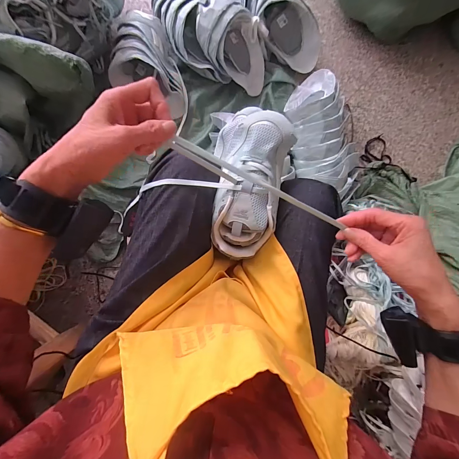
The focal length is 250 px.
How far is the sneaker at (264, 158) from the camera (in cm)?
43.5
